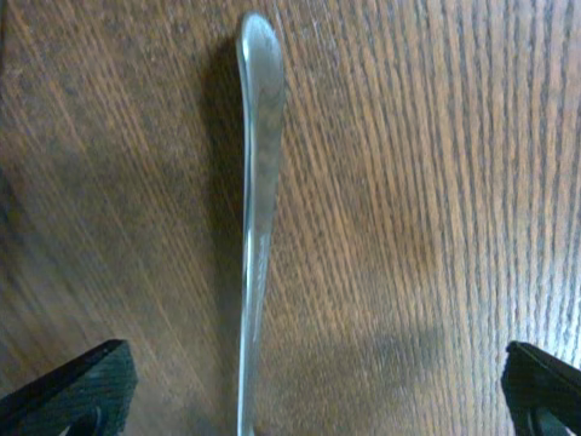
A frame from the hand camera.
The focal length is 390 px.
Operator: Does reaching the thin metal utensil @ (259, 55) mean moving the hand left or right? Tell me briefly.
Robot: left
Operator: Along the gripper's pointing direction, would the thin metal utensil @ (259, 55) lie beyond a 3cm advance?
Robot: No
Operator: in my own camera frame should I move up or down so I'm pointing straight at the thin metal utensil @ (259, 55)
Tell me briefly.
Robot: Move the hand up.
